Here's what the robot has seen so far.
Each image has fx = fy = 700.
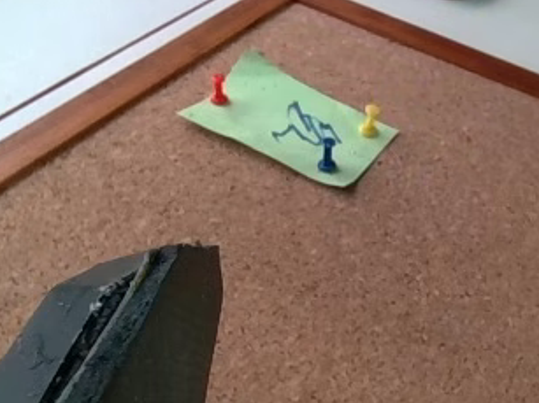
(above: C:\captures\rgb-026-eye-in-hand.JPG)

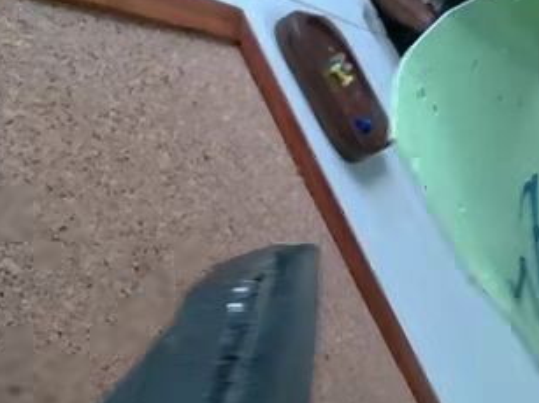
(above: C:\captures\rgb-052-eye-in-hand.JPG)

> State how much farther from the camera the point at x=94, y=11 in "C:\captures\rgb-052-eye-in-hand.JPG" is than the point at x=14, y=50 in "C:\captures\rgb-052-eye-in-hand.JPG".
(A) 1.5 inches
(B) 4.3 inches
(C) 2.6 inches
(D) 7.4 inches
A
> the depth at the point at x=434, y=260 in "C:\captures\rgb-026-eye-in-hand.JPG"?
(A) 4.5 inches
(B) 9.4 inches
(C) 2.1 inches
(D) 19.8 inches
B
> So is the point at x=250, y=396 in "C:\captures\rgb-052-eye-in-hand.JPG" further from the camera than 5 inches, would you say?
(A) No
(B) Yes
A
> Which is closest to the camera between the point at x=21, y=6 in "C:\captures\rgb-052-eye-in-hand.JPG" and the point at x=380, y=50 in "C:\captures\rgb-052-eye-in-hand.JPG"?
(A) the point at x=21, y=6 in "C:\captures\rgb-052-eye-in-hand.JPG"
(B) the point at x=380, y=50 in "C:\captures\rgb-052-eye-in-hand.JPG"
A
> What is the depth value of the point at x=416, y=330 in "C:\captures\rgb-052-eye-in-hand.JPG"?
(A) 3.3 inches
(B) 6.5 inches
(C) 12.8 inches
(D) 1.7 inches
C
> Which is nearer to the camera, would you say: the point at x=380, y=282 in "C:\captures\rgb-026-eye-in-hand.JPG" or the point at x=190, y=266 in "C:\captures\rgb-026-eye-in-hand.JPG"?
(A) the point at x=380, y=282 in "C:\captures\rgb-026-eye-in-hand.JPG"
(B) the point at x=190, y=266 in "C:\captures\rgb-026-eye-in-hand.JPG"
B
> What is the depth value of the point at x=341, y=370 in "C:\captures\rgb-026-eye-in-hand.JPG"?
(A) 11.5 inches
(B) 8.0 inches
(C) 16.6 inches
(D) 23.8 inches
B
